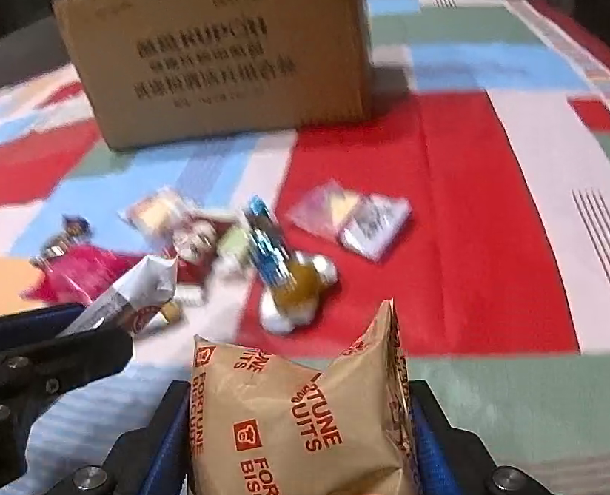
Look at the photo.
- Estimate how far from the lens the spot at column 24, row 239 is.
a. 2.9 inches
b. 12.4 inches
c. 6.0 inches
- b
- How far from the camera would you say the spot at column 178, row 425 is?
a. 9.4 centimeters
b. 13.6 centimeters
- a
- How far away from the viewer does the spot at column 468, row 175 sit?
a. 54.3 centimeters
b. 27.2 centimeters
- b
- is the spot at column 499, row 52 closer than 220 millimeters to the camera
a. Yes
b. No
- b
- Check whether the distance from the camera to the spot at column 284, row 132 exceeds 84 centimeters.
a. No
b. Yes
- a
